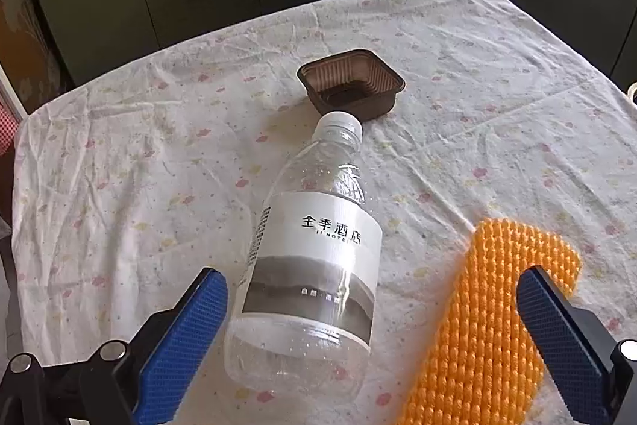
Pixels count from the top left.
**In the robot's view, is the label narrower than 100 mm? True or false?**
True.

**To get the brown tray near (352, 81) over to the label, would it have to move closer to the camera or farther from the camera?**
Closer.

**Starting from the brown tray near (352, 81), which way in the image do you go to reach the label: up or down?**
Down.

